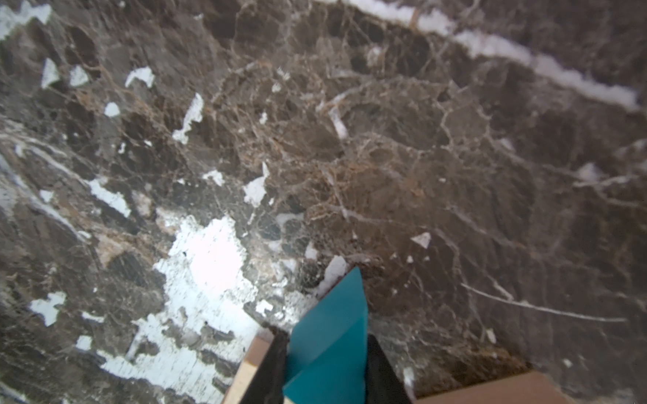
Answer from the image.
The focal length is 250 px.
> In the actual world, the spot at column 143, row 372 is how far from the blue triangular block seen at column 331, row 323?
111 mm
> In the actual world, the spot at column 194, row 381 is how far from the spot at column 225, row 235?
77 mm
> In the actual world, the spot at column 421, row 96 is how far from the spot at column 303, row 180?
54 mm
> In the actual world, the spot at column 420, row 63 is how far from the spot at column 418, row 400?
136 mm
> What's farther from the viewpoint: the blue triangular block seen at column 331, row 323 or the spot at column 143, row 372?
the spot at column 143, row 372
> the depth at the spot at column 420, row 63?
91 mm
